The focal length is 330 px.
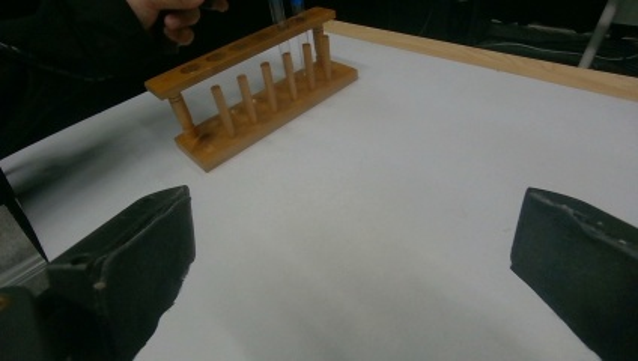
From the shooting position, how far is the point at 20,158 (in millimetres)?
403

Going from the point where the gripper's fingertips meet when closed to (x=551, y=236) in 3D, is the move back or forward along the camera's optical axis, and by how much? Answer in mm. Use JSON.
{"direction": "back", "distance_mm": 37}

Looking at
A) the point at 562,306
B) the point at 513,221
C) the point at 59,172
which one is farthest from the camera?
the point at 59,172

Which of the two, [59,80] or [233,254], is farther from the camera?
[59,80]

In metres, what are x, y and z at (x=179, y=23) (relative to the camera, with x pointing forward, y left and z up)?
(0.332, 0.142, 0.160)

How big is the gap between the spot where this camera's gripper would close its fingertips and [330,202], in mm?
179

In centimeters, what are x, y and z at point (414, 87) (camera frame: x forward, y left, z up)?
(41.3, -12.1, 11.6)

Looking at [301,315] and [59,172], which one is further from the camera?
[59,172]

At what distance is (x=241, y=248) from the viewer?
266 mm

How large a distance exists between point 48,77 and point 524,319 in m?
0.439

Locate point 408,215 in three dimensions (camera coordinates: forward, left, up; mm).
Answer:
(270, -74, -30)

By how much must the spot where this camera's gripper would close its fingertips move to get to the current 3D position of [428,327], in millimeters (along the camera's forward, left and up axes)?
(92, -60, -86)

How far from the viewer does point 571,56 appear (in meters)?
1.602

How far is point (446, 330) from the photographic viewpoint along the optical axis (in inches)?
7.96

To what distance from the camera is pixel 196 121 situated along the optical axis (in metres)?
0.417

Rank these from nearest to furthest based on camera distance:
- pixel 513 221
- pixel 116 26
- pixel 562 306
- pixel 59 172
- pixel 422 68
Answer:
pixel 562 306, pixel 513 221, pixel 116 26, pixel 59 172, pixel 422 68

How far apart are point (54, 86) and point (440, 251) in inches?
15.07

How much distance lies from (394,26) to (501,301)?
60.60 inches

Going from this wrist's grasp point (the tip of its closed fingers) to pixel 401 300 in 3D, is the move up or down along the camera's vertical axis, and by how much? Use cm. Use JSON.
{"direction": "down", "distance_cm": 7.4}

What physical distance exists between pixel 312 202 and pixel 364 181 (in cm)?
5.3

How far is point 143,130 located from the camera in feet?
1.366

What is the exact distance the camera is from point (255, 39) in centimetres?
36.2

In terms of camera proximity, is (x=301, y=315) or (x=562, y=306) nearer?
(x=562, y=306)

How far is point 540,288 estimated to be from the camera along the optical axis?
0.080 metres

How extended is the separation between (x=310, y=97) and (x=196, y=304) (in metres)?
0.264

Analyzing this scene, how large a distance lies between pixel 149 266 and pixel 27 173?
1.428ft

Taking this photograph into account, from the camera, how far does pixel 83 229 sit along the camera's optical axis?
0.994 feet
